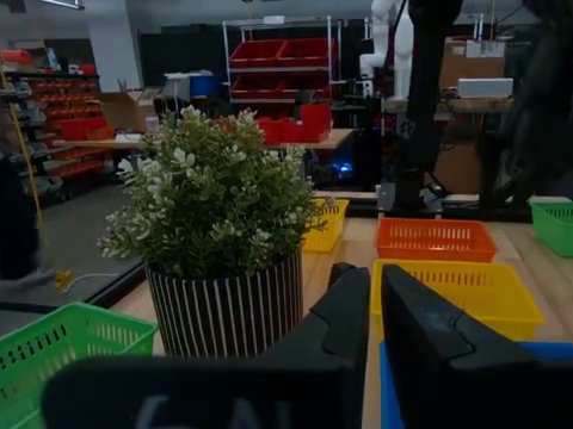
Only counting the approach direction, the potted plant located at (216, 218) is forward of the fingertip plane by 161 mm.
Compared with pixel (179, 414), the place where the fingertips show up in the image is higher.
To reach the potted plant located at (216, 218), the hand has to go left.
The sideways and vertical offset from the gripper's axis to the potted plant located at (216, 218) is 102 mm left and 38 mm down.
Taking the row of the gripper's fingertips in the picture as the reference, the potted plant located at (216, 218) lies above it.
